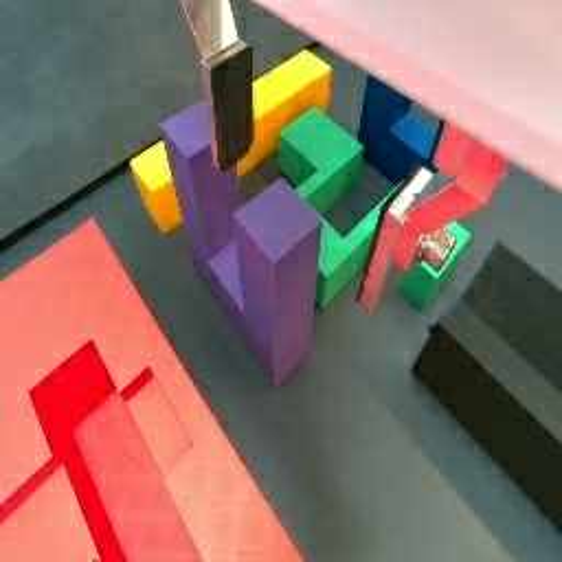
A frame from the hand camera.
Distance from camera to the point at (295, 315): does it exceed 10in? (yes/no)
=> no
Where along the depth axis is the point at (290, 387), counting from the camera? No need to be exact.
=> 23cm
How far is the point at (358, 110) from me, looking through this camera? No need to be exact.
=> 37cm
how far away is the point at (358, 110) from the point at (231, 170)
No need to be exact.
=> 22cm
